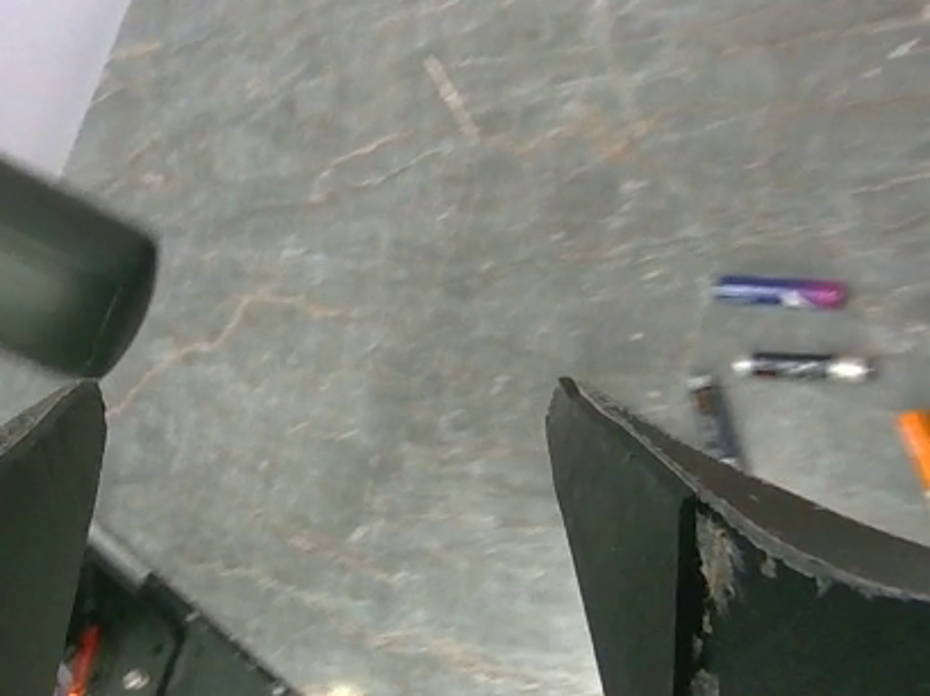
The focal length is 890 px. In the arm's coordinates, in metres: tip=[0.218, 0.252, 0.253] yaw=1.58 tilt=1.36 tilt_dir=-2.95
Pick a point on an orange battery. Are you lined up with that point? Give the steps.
Orange battery: pixel (922, 433)
Spot straight below the gripper: (756, 544)
Gap right in the picture ≈ 0.060 m
Gap up in the picture ≈ 0.028 m
Picture right, in the arm's axes = (cos(yaw), sin(yaw)) = (cos(1.58), sin(1.58)) = (-0.009, 1.000)
Picture up, in the arm's axes = (-sin(yaw), cos(yaw)) = (-1.000, -0.009)
Move = gap right × picture right + gap up × picture up = 0.060 × (-0.009, 1.000) + 0.028 × (-1.000, -0.009) = (-0.029, 0.060) m
Goal = tip + move = (0.218, 0.252) + (-0.029, 0.060) = (0.189, 0.312) m
Length of the move = √((-0.029)² + 0.060²) = 0.067 m
Lined up (within 0.02 m)? 0.067 ≥ 0.02, so no
